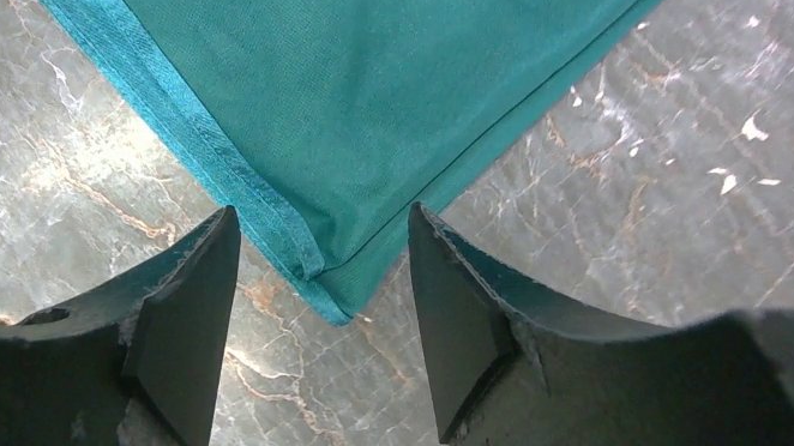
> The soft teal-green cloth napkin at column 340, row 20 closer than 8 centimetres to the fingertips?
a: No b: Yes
a
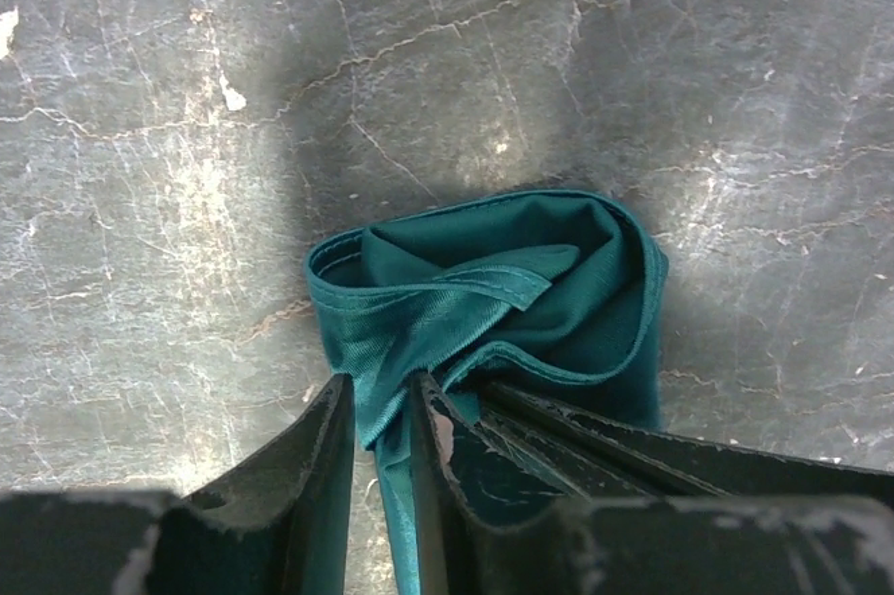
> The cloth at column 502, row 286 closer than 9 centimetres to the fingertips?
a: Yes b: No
a
